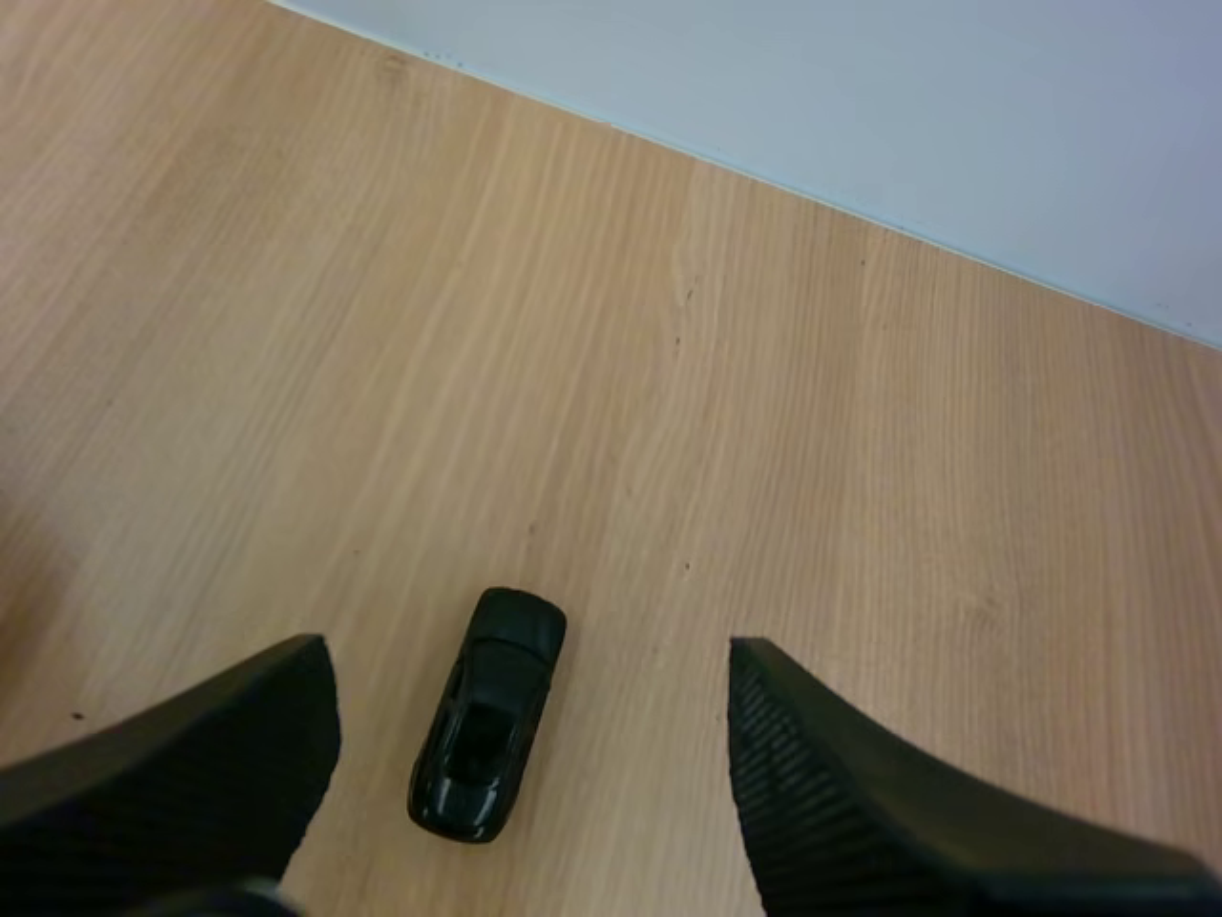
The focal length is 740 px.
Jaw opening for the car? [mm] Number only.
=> 26
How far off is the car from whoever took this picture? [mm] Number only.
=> 193
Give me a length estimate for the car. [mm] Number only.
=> 66
